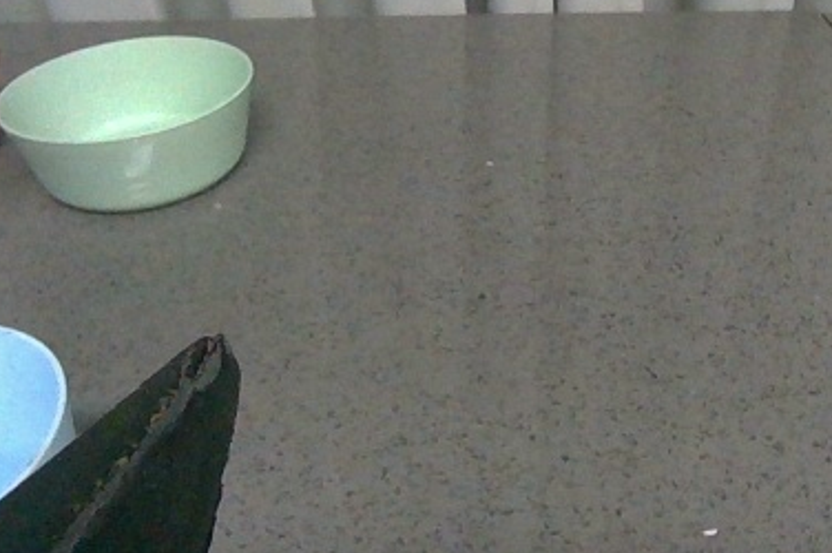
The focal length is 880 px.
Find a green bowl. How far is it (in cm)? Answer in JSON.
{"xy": [173, 140], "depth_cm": 39.0}
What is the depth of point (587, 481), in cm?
27.4
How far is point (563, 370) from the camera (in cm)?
31.8
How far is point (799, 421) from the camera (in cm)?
29.5
